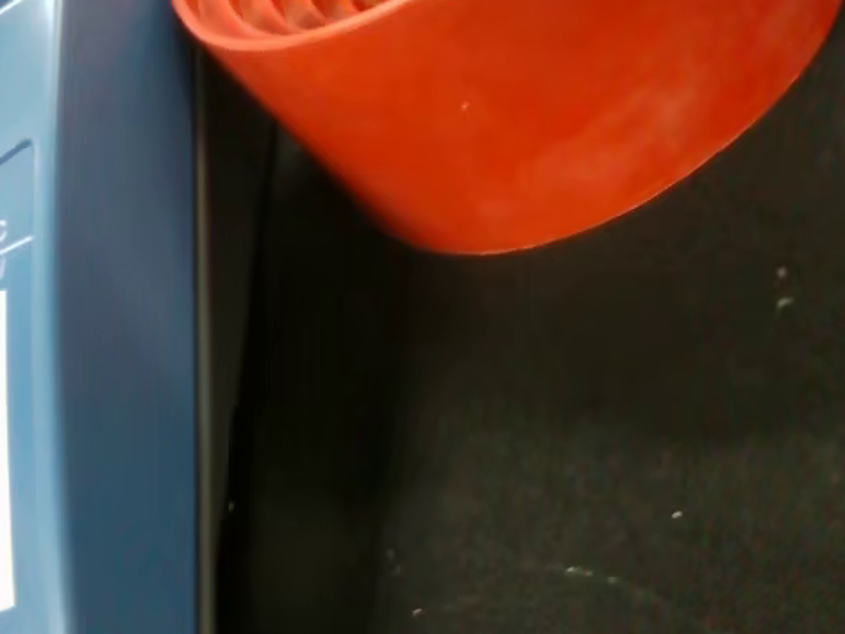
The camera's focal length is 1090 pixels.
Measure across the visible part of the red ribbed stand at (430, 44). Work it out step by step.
Physical size ≈ 8.6 cm
Opposite edges: (204, 44), (820, 44)
Size in pixels = 820 - 204 = 616 px
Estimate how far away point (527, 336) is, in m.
0.15
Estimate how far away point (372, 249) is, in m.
0.18
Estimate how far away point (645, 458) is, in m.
0.13
